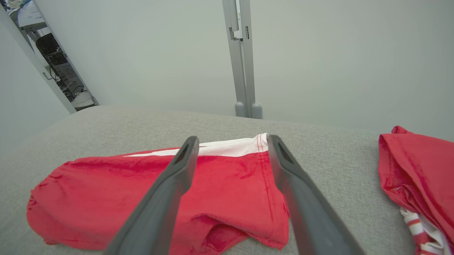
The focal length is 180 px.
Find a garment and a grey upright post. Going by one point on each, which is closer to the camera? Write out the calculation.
Garment: pixel (118, 193), depth ≈ 21.8 cm
Grey upright post: pixel (237, 61), depth ≈ 60.8 cm
Compare the depths: 21.8 < 60.8
Answer: garment
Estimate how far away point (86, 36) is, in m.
0.815
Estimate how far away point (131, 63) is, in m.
0.811
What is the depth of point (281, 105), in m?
0.641
